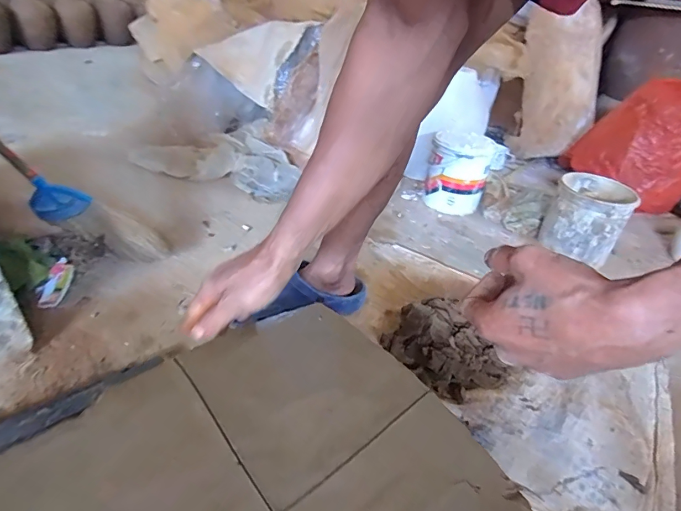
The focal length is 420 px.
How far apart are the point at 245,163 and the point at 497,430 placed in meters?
0.91

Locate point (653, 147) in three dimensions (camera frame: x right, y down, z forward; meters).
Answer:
(0.887, -0.304, 1.182)

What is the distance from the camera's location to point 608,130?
1.26 meters

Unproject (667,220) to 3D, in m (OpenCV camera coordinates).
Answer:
(0.967, -0.104, 1.234)

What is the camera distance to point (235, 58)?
4.491ft

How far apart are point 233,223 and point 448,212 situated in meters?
0.60

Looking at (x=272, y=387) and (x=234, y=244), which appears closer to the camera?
(x=272, y=387)

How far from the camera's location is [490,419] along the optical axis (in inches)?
26.14

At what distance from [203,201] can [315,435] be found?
0.88m

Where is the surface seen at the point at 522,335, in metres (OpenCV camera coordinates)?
(0.128, 0.056, 0.294)

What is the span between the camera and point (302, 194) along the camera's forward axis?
0.41 m

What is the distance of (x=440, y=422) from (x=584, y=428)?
13.59 inches

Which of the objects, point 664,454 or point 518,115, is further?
point 518,115

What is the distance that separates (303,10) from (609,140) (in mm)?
996

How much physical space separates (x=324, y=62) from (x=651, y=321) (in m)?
1.06

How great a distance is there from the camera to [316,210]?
41.4 cm

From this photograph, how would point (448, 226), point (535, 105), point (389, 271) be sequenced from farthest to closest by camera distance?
point (535, 105)
point (448, 226)
point (389, 271)

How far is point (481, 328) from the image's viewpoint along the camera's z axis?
0.32 meters

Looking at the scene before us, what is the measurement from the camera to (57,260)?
0.82 meters

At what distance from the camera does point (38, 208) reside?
871mm

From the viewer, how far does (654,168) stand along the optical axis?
118.9cm

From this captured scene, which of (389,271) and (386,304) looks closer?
(386,304)

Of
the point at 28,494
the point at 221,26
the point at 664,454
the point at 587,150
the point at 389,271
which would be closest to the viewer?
the point at 28,494
